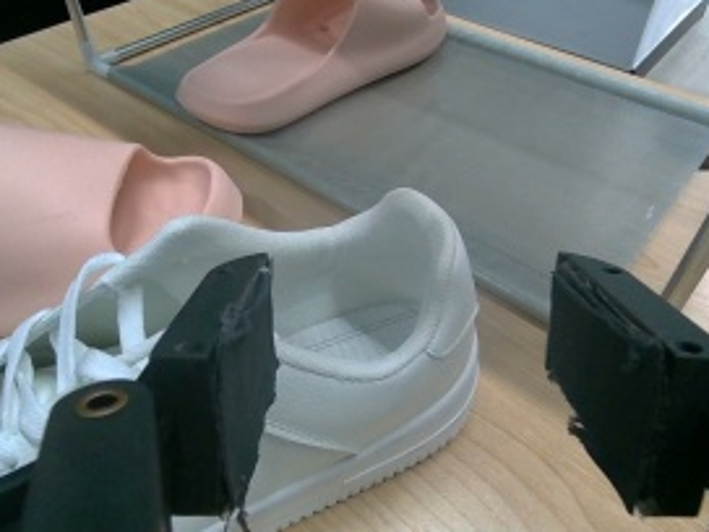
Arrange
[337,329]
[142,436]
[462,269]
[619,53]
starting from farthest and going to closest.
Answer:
[619,53] > [337,329] > [462,269] > [142,436]

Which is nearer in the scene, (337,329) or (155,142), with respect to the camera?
(337,329)

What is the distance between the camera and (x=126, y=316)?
0.644ft

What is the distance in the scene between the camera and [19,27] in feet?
3.518

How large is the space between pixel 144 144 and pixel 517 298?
285mm

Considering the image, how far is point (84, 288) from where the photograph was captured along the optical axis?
18.8cm

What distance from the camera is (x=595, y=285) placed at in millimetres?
88

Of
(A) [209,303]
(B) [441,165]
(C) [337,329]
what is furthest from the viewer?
(B) [441,165]

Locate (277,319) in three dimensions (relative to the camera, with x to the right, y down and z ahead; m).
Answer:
(-0.034, 0.024, 0.252)

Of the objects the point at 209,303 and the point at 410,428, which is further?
the point at 410,428

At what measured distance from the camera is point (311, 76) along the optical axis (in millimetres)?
414

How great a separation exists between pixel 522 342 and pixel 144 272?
18.5cm

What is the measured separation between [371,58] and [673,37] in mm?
1885

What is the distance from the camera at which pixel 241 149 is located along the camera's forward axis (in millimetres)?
403

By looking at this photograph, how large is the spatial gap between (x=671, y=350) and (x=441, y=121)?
0.376m

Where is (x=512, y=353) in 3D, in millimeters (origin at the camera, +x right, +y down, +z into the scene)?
(79, 43, 281)

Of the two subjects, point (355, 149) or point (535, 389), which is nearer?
point (535, 389)

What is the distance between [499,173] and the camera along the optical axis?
37.9cm

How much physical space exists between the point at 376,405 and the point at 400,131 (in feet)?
0.880

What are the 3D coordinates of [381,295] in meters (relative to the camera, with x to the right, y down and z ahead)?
(0.013, 0.013, 0.257)

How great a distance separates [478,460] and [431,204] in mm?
114

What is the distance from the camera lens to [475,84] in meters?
0.462

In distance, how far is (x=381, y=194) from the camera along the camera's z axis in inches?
14.43
